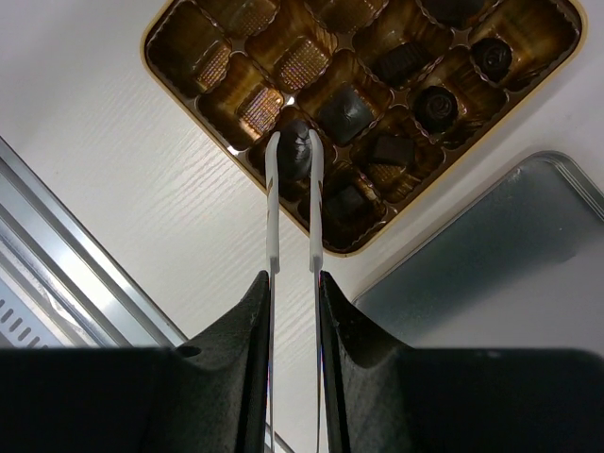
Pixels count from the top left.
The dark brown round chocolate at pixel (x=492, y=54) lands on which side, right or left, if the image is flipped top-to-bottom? Right.
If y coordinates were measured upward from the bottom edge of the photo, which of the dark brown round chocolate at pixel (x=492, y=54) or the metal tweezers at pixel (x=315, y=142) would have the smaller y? The metal tweezers.
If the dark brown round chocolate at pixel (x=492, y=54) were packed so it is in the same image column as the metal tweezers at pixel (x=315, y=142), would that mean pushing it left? Yes.
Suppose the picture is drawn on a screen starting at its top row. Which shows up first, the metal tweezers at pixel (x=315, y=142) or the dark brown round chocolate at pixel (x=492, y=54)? The dark brown round chocolate.
